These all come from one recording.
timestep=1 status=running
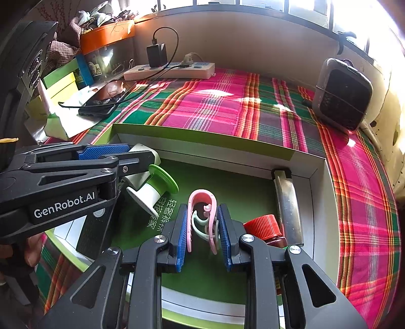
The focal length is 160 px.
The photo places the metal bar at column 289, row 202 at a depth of 0.12 m.
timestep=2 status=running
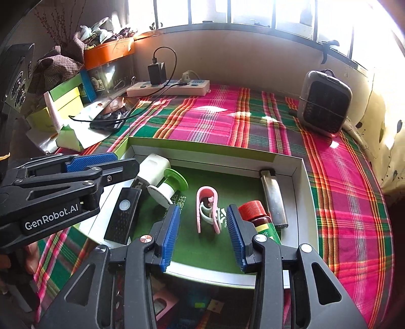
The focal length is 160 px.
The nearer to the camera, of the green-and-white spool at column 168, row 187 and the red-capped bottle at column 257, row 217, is the red-capped bottle.
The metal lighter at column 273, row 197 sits 0.16 m from the camera.
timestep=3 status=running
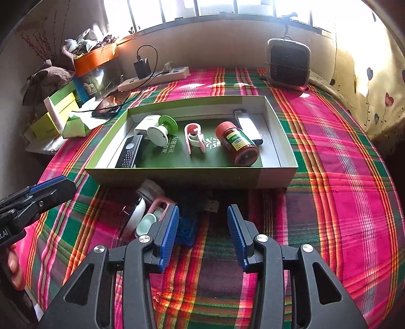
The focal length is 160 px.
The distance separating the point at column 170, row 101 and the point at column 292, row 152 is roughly 0.20 m.
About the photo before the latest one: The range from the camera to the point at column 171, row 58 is 0.46 m.
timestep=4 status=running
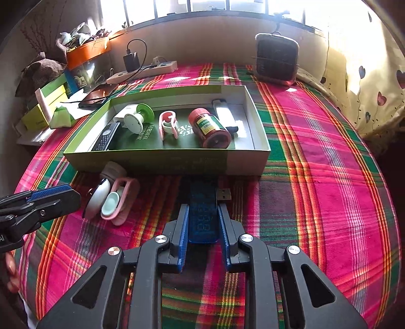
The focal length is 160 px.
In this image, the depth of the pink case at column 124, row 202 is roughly 0.13 m.
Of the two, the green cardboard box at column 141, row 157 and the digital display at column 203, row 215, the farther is the green cardboard box.
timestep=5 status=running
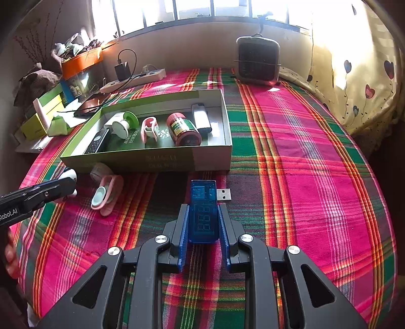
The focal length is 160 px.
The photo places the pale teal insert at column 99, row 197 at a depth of 0.13 m.
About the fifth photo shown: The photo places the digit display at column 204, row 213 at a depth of 0.12 m.
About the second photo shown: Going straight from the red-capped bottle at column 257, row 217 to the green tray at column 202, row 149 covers 0.11 m.
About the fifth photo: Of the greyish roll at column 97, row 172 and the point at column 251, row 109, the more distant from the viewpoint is the point at column 251, row 109.
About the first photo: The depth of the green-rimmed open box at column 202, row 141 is 0.15 m.
